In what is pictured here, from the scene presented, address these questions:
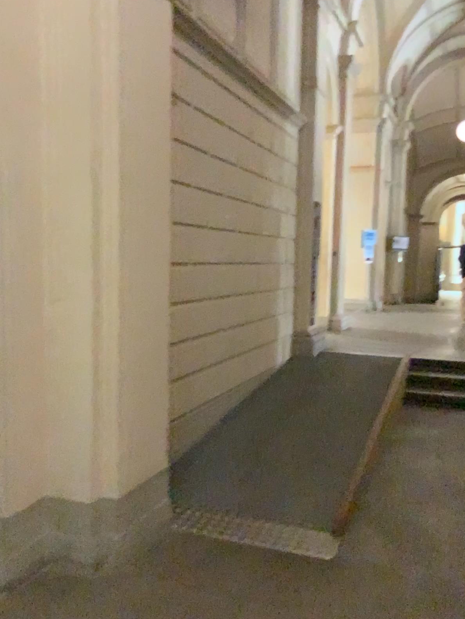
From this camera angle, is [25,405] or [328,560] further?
[328,560]

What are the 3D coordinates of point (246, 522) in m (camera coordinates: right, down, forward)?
(0.07, 1.21, 3.53)

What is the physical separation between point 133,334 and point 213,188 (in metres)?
2.00

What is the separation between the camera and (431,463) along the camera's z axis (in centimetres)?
459

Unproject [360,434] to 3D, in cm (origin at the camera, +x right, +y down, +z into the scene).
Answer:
(102, 100, 499)

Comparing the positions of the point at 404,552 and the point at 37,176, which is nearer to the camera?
the point at 37,176

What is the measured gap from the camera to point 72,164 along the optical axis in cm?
288

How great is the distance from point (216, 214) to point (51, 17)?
7.36 ft

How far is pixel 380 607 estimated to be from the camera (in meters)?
2.74

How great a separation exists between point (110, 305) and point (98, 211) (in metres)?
0.45

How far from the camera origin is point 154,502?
3.41m

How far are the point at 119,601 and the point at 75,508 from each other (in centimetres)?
53

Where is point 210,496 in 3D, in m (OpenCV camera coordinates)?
(-0.14, 1.16, 3.85)

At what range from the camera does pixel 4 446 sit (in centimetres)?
276

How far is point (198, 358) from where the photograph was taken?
4714 millimetres

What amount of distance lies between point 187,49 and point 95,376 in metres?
2.61

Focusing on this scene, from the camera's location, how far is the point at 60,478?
10.0 ft

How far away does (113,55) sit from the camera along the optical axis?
2.85 m

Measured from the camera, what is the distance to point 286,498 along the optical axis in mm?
3839

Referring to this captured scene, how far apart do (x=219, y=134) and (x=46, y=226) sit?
92.3 inches
